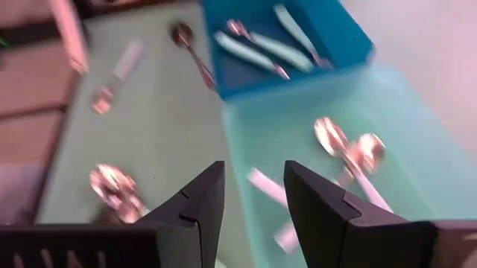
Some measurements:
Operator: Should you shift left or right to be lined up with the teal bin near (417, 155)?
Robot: Easy: right.
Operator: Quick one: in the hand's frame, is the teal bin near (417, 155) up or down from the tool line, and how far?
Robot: Shift 5.9cm down.
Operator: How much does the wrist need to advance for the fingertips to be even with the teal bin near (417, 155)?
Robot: I'd say 14.2cm.
